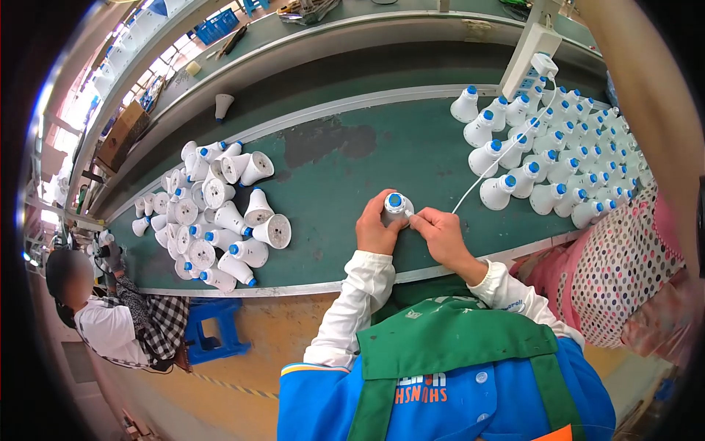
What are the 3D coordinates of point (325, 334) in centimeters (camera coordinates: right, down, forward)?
(-7.3, 17.6, 33.1)

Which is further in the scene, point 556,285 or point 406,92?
point 406,92

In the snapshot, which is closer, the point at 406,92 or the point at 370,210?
the point at 370,210

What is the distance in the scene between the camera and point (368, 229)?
0.35 m

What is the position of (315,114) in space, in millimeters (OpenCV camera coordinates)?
(-134, -266, 482)

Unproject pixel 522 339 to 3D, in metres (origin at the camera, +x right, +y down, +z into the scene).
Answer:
(0.164, 0.122, 0.179)

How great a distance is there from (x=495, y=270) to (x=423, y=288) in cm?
17.3

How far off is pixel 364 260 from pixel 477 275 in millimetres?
175

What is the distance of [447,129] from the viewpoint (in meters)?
0.44

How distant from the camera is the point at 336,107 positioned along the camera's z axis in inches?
18.76

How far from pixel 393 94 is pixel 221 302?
1287 mm

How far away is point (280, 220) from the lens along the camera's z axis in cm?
42.2

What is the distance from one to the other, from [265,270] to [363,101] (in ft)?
1.44

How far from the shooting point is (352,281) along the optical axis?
0.34m

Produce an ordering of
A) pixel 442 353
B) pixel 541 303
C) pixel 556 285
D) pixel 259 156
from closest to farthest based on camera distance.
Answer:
pixel 442 353, pixel 541 303, pixel 556 285, pixel 259 156

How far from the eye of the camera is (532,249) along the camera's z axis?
36.6 cm

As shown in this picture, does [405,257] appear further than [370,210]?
Yes

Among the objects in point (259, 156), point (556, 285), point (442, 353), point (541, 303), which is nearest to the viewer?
point (442, 353)

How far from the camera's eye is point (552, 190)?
12.67 inches

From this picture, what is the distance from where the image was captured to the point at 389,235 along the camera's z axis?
351mm

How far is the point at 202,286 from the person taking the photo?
426mm

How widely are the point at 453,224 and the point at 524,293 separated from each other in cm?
17.0

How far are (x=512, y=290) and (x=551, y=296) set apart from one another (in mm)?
183
